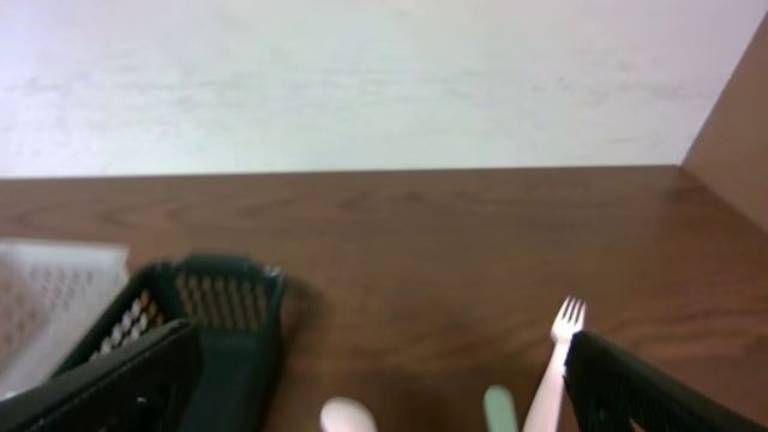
Were the photo reflected across its vertical midline, where would the black basket located at <214, 289> end up, left or right?

right

A hand reaching in from which edge of the photo is less likely to knock the white perforated plastic tray located at <63, 276>, right or left?

right

